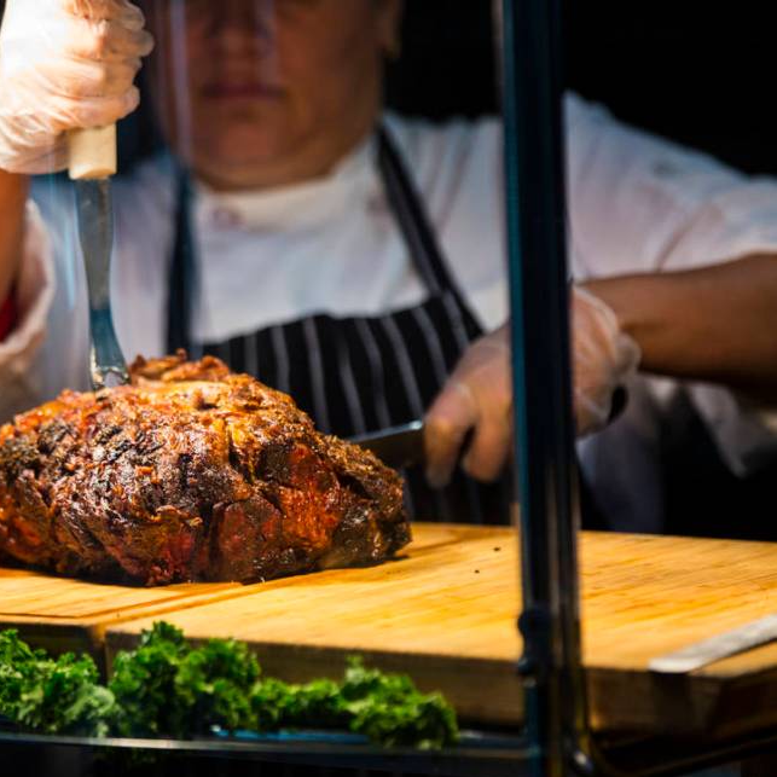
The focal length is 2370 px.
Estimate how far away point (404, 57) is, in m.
2.31
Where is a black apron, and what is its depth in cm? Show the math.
Pixel: (359, 351)
Edge pixels: (178, 206), (508, 485)
Span in pixels = √((508 − 178)² + (485 − 206)²) = 432 px
Actual span ≈ 38.8 cm
Distance from the camera = focal length × actual span ÷ span in pixels = 2370 × 38.8 ÷ 432 = 212.9 cm
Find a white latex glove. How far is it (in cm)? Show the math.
Pixel: (492, 390)
Edge pixels: (427, 448), (622, 332)
Span in pixels = √((622 − 427)² + (448 − 332)²) = 227 px
Actual span ≈ 18.4 cm
Distance from the camera = focal length × actual span ÷ span in pixels = 2370 × 18.4 ÷ 227 = 192.1 cm
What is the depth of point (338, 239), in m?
2.33
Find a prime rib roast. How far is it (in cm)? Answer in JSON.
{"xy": [170, 485], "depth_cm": 154.8}
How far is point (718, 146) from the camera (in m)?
2.24
